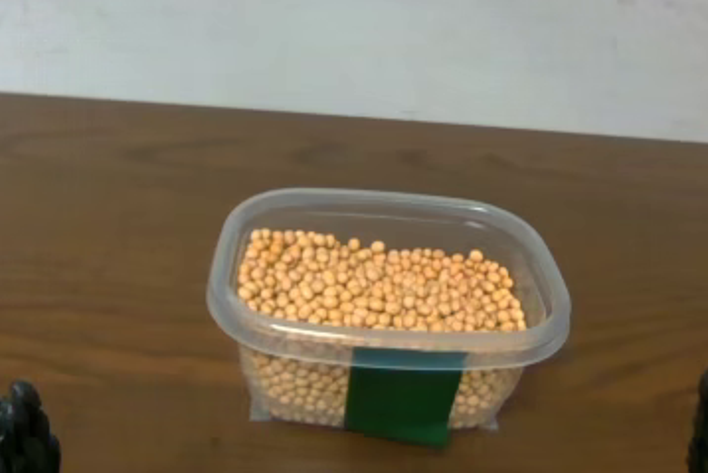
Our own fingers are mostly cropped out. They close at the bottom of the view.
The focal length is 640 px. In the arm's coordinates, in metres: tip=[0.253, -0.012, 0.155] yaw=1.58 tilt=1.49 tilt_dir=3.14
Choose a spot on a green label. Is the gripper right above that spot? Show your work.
Green label: pixel (400, 398)
Going straight down, the gripper lands: below the picture
Offset right in the picture ~ 0.028 m
Offset up in the picture ~ 0.138 m
Picture right, in the arm's axes = (cos(yaw), sin(yaw)) = (cos(1.58), sin(1.58)) = (-0.009, 1.000)
Picture up, in the arm's axes = (-sin(yaw), cos(yaw)) = (-1.000, -0.009)
Move = offset right * picture right + offset up * picture up = 0.028 * (-0.009, 1.000) + 0.138 * (-1.000, -0.009) = (-0.138, 0.027) m
New position = tip + move = (0.253, -0.012) + (-0.138, 0.027) = (0.115, 0.015) m
Length of the move = sqrt((-0.138)**2 + 0.027**2) = 0.141 m
Lined up (within 0.02 m)? 0.141 >= 0.02, so no
